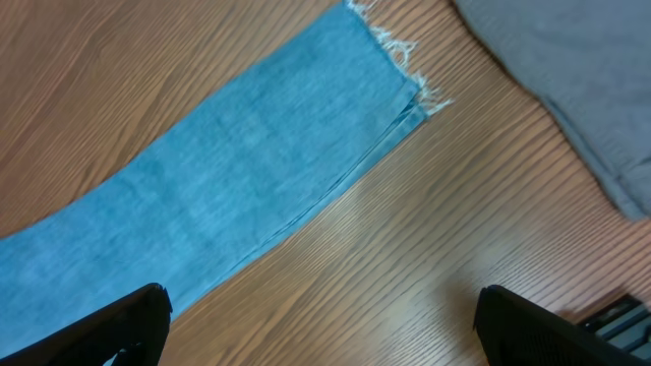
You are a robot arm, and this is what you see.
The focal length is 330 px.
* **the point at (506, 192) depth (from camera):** 32.8 centimeters
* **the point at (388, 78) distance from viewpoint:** 33.1 centimeters
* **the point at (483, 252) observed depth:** 33.9 centimeters
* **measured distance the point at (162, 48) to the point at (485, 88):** 35.1 centimeters
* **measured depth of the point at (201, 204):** 38.5 centimeters
